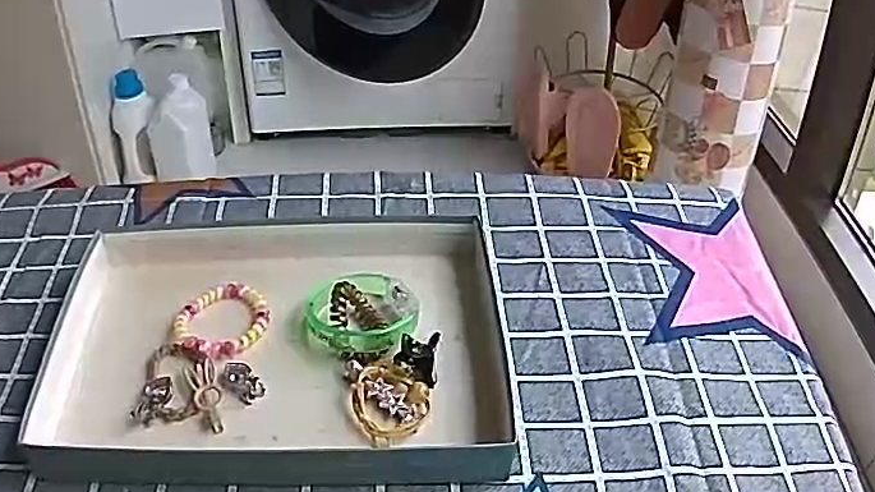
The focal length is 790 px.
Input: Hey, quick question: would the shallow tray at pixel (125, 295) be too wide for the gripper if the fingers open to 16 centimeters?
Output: yep
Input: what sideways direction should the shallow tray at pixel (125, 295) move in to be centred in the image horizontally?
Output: right
